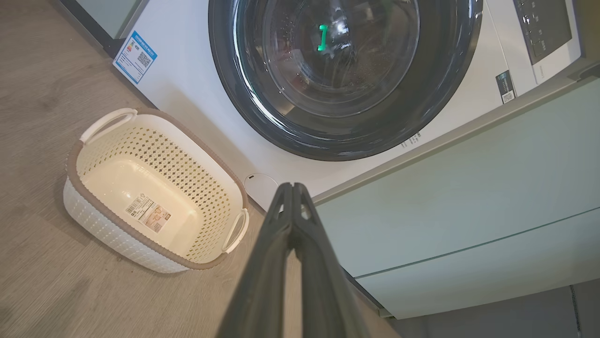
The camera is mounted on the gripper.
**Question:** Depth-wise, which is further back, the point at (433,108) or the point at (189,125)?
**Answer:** The point at (189,125).

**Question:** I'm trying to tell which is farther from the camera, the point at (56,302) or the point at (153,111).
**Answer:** The point at (153,111).

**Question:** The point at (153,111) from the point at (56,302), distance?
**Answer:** 35.1cm.

